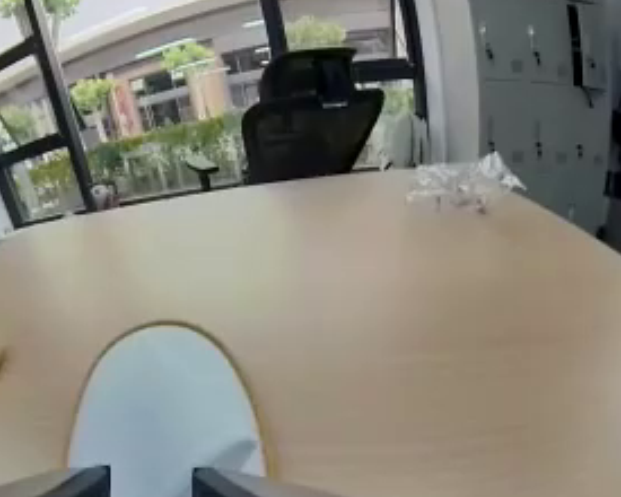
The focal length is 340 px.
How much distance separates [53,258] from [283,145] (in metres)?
0.815

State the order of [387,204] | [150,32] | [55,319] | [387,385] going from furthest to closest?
[150,32], [387,204], [55,319], [387,385]

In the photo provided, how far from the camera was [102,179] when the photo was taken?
2.405m

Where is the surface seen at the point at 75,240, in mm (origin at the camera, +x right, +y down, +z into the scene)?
(-390, -25, 481)

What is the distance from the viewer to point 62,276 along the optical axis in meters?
0.329

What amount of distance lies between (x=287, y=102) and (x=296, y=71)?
10.3cm

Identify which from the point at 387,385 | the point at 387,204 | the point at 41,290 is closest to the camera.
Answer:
the point at 387,385

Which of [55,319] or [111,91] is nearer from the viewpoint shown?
[55,319]

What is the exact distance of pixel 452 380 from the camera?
0.177 m

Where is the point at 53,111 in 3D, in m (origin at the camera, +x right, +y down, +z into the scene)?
(-1.919, -1.211, 2.113)

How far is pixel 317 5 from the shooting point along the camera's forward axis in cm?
215.5

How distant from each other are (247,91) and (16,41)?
1921 mm

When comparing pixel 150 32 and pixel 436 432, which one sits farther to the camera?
pixel 150 32

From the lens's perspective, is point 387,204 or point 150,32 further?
point 150,32

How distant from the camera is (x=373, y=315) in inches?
9.30

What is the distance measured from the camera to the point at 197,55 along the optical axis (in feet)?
7.326

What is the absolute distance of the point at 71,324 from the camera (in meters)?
0.228

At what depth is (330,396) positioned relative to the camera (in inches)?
6.38

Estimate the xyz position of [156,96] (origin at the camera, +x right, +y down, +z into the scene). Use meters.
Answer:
(-1.049, -1.190, 2.293)

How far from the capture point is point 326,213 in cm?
46.6

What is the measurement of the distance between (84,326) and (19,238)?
57.5cm

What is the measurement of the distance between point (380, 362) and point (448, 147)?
87.01 inches
